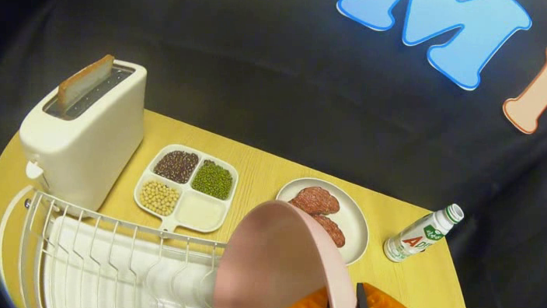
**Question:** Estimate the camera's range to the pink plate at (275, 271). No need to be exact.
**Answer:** about 20 cm

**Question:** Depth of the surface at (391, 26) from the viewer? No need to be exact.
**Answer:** about 38 cm

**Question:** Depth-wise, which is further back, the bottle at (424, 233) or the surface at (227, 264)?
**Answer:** the bottle at (424, 233)

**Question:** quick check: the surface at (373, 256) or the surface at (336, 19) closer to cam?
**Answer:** the surface at (336, 19)

